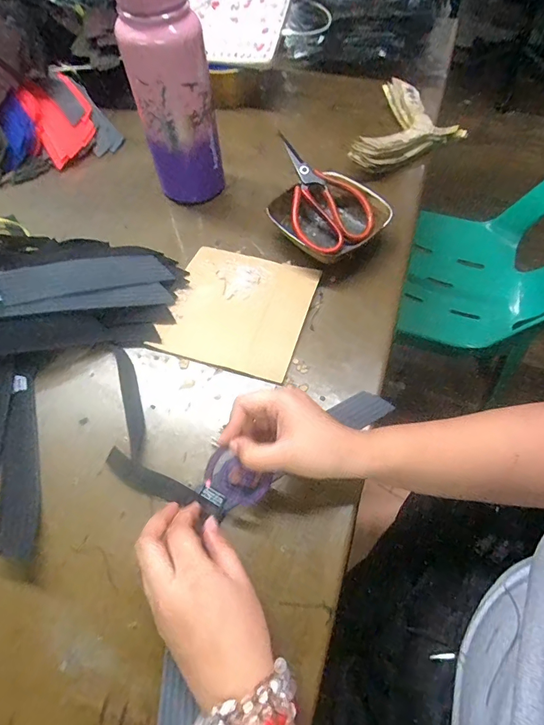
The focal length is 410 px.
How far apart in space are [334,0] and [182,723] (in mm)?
968

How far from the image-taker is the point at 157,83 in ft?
1.455

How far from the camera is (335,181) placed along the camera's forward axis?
0.521 m

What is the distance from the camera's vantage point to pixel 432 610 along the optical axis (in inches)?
14.51

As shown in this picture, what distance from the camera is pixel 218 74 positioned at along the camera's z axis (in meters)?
0.664

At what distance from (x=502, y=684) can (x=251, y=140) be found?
0.791 meters

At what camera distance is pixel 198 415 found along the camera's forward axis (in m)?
0.400

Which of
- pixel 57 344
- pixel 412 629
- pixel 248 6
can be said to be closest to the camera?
pixel 412 629

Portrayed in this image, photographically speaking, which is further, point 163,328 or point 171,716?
point 163,328

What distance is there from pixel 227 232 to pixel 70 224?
22.1 cm

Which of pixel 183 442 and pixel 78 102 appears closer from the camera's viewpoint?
pixel 183 442

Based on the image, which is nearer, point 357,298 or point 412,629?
point 412,629

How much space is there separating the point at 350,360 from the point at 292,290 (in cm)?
11.3

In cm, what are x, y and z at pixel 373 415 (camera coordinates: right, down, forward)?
(10.0, 5.2, 39.4)

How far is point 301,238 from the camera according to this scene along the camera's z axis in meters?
0.500

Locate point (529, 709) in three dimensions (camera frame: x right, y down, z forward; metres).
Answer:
(0.119, 0.160, 0.186)

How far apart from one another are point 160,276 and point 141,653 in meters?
0.357

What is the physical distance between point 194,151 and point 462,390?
1.061m

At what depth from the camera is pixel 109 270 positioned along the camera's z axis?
1.465ft

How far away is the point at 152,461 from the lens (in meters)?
0.374

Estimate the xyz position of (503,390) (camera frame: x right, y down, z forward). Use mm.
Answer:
(713, 86, 1223)

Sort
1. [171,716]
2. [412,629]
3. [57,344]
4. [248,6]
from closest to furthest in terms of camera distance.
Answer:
[171,716]
[412,629]
[57,344]
[248,6]

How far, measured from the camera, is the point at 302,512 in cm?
35.5
